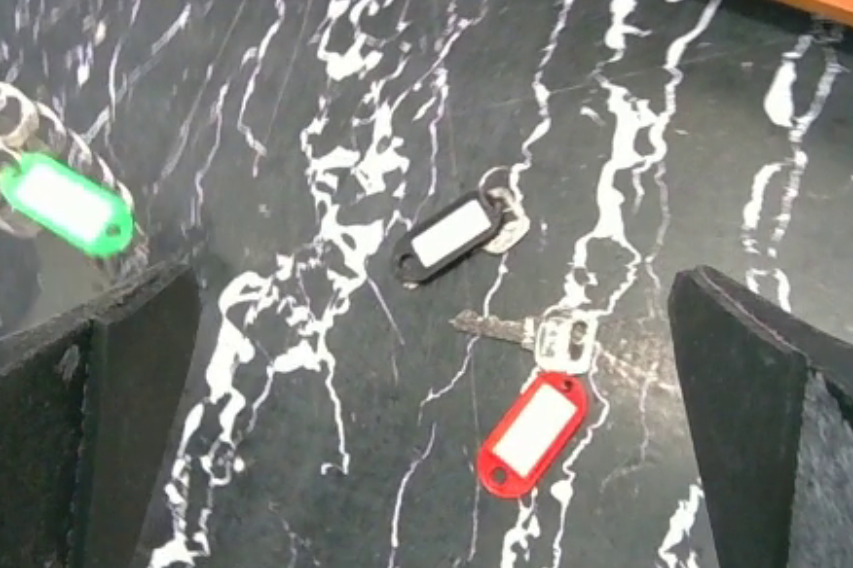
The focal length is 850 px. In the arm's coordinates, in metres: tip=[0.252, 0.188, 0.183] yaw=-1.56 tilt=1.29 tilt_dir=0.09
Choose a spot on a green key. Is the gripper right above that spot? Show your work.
Green key: at (80, 209)
Spot straight below the gripper: (573, 410)
Error right in the picture ~ -0.166 m
Error up in the picture ~ 0.070 m
Picture right, in the arm's axes = (cos(yaw), sin(yaw)) = (cos(-1.56), sin(-1.56)) = (0.011, -1.000)
Picture up, in the arm's axes = (-sin(yaw), cos(yaw)) = (1.000, 0.011)
Move = error right * picture right + error up * picture up = -0.166 * (0.011, -1.000) + 0.070 * (1.000, 0.011) = (0.068, 0.167) m
Goal = tip + move = (0.252, 0.188) + (0.068, 0.167) = (0.320, 0.355) m
Length of the move = sqrt(0.068**2 + 0.167**2) = 0.180 m
Lined up (within 0.02 m)? 0.180 >= 0.02, so no
